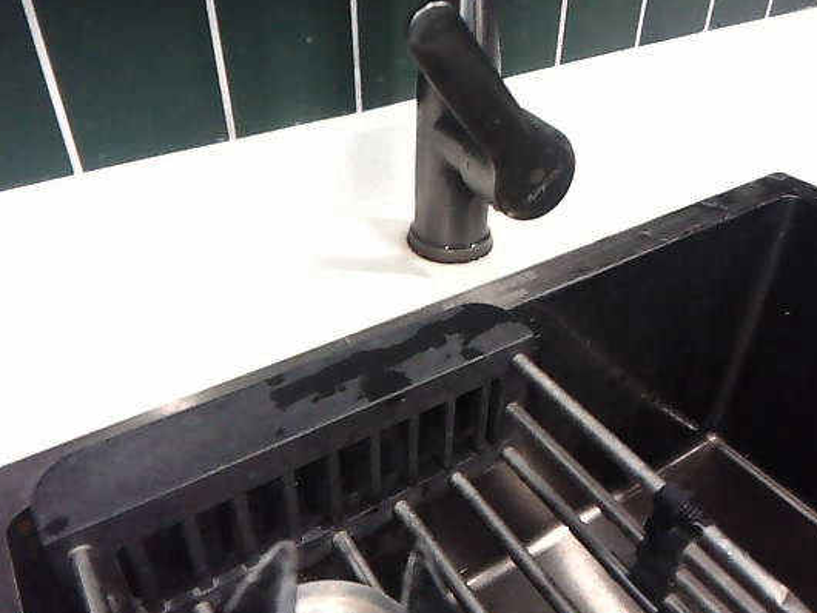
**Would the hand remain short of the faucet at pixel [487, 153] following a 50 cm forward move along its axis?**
nope

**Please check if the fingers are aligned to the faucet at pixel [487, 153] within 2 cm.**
nope

